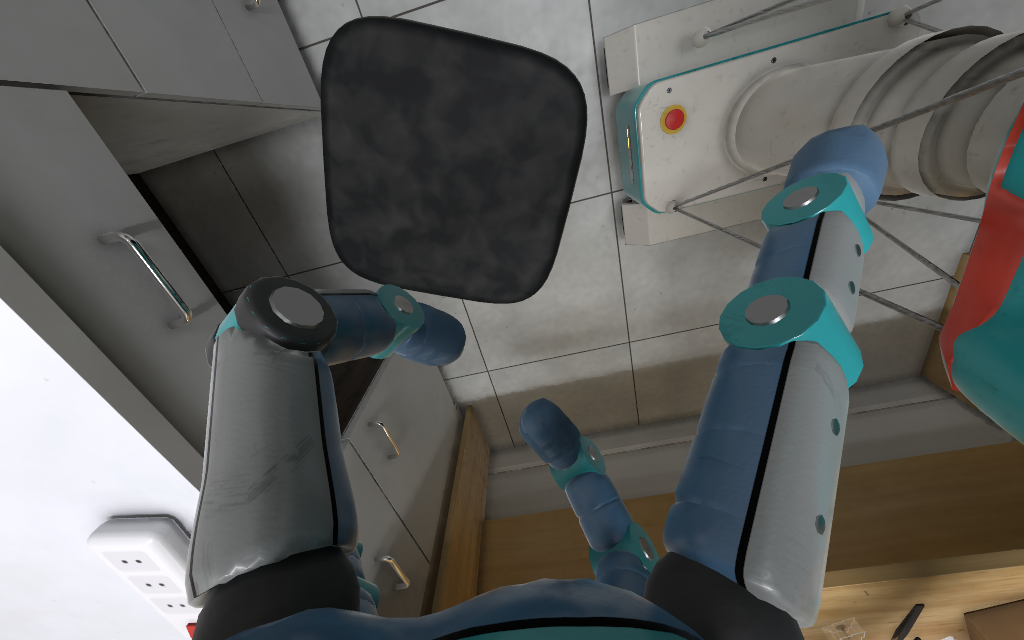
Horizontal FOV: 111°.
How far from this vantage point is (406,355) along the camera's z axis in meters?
0.094

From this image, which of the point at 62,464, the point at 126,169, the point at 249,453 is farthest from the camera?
the point at 126,169

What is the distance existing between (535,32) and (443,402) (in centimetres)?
99.1

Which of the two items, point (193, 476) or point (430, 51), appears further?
point (430, 51)

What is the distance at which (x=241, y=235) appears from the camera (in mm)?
1010

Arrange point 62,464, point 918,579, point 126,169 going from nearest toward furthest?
1. point 62,464
2. point 918,579
3. point 126,169

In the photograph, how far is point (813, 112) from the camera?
1.550ft

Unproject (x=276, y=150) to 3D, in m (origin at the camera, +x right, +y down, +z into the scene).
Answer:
(-0.594, -0.427, 0.905)

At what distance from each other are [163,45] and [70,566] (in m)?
0.651

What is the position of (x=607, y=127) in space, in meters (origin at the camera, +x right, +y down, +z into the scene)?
(0.233, -0.469, 0.875)

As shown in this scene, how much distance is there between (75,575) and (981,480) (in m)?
1.772

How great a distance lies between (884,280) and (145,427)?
5.331ft

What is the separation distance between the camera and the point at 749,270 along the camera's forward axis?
1047 millimetres

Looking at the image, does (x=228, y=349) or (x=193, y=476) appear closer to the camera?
(x=228, y=349)

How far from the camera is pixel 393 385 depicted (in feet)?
2.752

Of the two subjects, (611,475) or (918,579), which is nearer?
(918,579)

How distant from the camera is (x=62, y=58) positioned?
13.53 inches

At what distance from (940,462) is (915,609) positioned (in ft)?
2.594

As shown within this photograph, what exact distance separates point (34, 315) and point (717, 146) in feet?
3.011

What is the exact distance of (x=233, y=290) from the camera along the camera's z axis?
1.092m

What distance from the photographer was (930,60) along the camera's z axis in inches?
14.64

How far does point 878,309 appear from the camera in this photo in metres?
1.104

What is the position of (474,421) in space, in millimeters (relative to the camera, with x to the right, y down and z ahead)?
(-135, 364, 1289)
